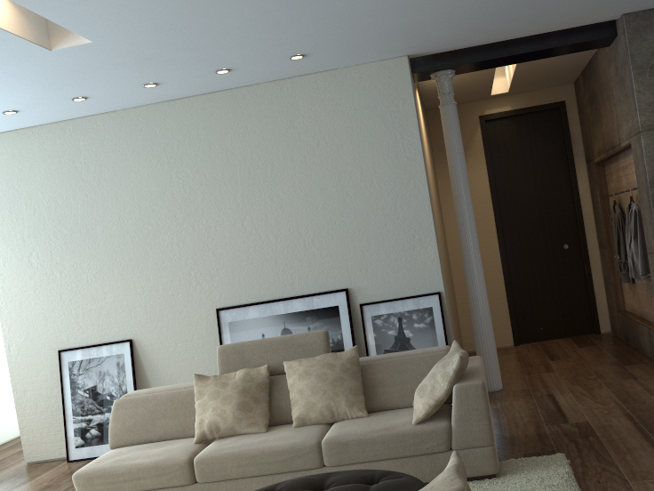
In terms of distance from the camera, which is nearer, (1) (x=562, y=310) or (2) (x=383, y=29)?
(2) (x=383, y=29)

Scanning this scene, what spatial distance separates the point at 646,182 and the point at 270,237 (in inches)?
126

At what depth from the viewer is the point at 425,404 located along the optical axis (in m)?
4.54

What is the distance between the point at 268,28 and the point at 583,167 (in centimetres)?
518

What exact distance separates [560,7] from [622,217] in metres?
2.80

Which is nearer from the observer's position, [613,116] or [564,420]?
[564,420]

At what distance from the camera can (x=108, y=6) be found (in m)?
4.53

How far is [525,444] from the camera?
509 cm

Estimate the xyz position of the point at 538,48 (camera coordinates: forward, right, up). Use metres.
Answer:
(6.75, 1.83, 1.69)

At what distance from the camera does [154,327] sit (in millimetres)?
7089

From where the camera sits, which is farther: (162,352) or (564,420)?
(162,352)

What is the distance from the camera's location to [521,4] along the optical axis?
5645 millimetres

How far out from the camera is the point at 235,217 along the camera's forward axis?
6.94m

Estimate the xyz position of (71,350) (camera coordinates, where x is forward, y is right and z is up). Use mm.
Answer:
(7207, -2288, -949)

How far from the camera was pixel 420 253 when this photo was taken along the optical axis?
21.9 ft

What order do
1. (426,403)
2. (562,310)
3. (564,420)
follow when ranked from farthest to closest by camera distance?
(562,310), (564,420), (426,403)

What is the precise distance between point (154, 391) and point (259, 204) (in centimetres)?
202

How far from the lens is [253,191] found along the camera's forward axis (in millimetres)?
6913

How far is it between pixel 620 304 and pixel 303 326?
156 inches

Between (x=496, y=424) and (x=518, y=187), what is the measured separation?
172 inches

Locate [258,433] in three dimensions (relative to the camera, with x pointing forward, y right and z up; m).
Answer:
(5.00, -0.44, -1.19)

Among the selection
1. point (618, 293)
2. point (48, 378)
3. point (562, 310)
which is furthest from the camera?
point (562, 310)

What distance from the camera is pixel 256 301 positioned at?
692cm
